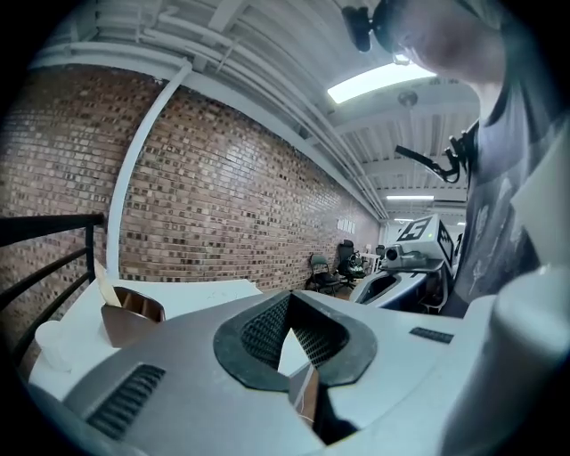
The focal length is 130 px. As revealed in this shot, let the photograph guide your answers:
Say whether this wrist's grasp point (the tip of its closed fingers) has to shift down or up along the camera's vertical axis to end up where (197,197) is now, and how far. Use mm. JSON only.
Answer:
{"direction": "up", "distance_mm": 320}

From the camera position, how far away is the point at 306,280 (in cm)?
225.4

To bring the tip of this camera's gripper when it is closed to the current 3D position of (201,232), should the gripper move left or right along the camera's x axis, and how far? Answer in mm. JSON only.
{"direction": "left", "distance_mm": 793}

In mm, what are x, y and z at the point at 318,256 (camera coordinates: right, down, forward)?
(558, 519, 2311)

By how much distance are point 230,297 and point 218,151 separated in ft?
4.241

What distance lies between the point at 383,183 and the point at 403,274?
446.5 cm

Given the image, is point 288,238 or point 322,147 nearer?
point 288,238

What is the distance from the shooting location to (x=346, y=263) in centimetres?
267.9

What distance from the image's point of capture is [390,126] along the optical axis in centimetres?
149.4

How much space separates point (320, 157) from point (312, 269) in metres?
1.987

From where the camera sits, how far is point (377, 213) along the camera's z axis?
15.788 ft

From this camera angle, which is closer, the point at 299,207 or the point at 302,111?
the point at 302,111

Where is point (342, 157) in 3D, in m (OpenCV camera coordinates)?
(0.973, -1.219, 2.104)

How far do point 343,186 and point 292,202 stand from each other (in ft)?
5.694

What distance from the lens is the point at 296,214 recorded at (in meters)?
1.957

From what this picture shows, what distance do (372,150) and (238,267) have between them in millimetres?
3101

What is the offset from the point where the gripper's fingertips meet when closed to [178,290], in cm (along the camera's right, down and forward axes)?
(-48.6, 23.1, 35.7)

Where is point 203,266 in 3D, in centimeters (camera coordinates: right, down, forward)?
(-80.0, 38.6, 114.7)

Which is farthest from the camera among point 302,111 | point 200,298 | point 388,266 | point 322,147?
point 322,147

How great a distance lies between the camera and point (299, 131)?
6.607 ft

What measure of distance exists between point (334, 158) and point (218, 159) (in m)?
2.351

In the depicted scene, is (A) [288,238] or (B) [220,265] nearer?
(B) [220,265]

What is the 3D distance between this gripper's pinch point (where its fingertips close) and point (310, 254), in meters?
2.235

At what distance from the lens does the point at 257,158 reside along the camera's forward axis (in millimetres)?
1457

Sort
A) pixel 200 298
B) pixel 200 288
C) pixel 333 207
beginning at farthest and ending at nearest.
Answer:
pixel 333 207 > pixel 200 288 > pixel 200 298

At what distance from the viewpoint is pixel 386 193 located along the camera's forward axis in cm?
368.0

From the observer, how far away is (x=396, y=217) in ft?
14.151
